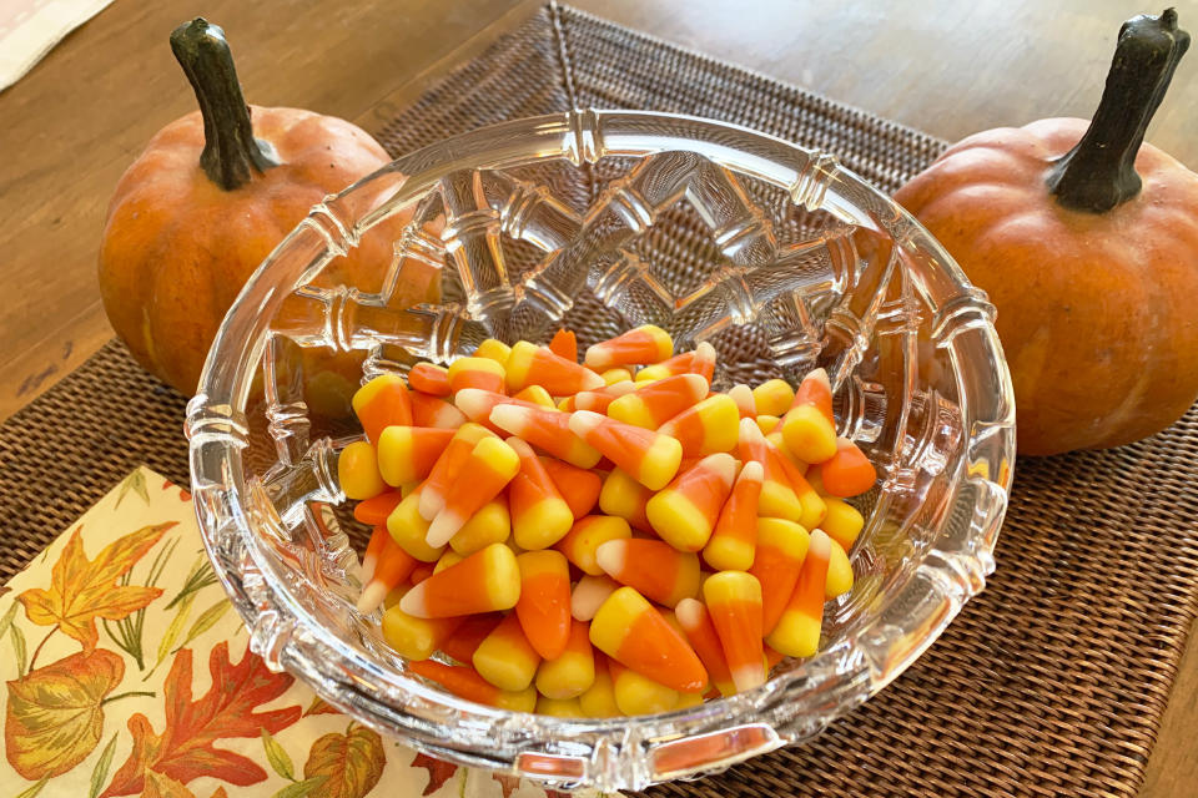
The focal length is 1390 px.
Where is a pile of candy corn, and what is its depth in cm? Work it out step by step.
Location: (600, 524)
Endpoints: (357, 516), (859, 531)
Apparent size = √((859 − 357)² + (531 − 516)²) = 502 px
Actual size ≈ 9.6 cm
Distance from the camera = focal length × actual size / apparent size = 1390 × 9.6 / 502 = 26.6 cm
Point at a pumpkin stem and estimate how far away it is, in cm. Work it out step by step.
Location: (1121, 116)
Endpoints: (1078, 208), (1171, 9)
Apparent size = √((1171 − 1078)² + (208 − 9)²) = 220 px
Actual size ≈ 4.8 cm
Distance from the camera = focal length × actual size / apparent size = 1390 × 4.8 / 220 = 30.3 cm
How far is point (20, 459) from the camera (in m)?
0.333
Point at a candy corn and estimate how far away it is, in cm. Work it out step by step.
Location: (805, 604)
Endpoints: (790, 656), (823, 530)
Apparent size = √((823 − 790)² + (656 − 530)²) = 130 px
Actual size ≈ 2.5 cm
Distance from the camera = focal length × actual size / apparent size = 1390 × 2.5 / 130 = 26.7 cm
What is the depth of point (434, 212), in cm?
31.4
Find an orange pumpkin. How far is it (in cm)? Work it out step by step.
Location: (224, 213)
Endpoints: (130, 348), (295, 109)
Apparent size = √((295 − 130)² + (348 − 109)²) = 290 px
Actual size ≈ 6.8 cm
Distance from the camera = focal length × actual size / apparent size = 1390 × 6.8 / 290 = 32.6 cm
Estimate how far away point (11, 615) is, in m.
0.306
